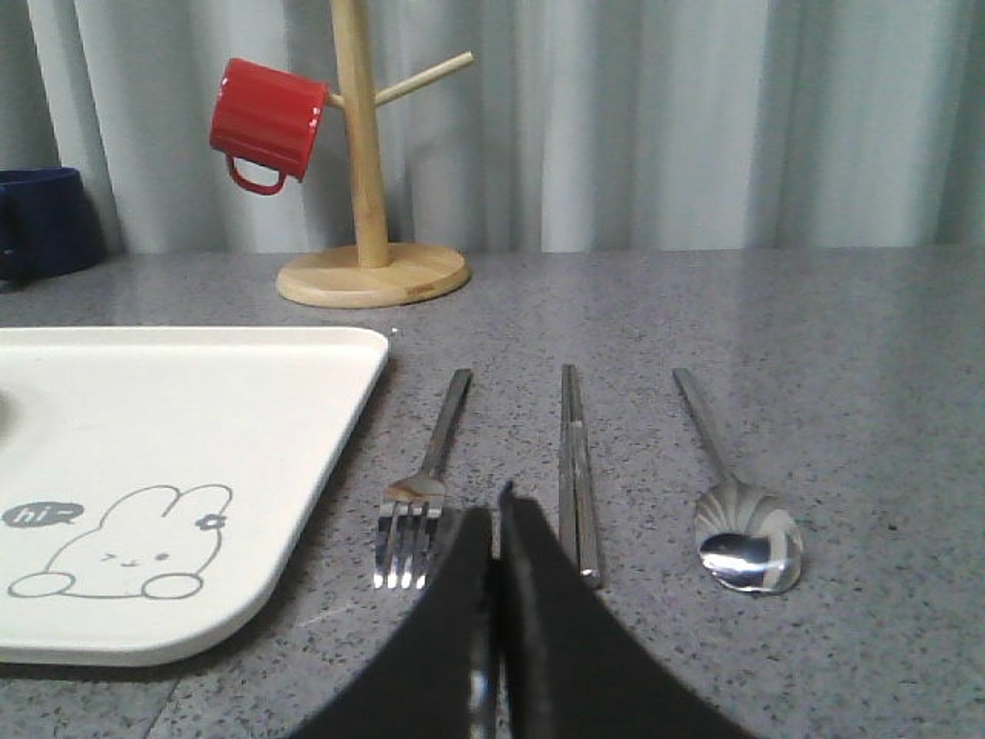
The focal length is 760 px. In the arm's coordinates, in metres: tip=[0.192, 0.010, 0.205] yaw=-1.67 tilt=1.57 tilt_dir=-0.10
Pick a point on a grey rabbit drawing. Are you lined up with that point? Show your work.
Grey rabbit drawing: pixel (151, 545)
Where the gripper would land if it went straight down: below the image
Error right in the image ≈ -0.136 m
Error up in the image ≈ 0.142 m
Image right, in the arm's axes = (cos(yaw), sin(yaw)) = (cos(-1.67), sin(-1.67)) = (-0.099, -0.995)
Image up, in the arm's axes = (-sin(yaw), cos(yaw)) = (0.995, -0.099)
Move = error right * image right + error up * image up = -0.136 * (-0.099, -0.995) + 0.142 * (0.995, -0.099) = (0.155, 0.121) m
New position = tip + move = (0.192, 0.010) + (0.155, 0.121) = (0.347, 0.131) m
Length of the move = sqrt(0.155^2 + 0.121^2) = 0.197 m
Lined up (within 0.02 m)? 0.197 >= 0.02, so no
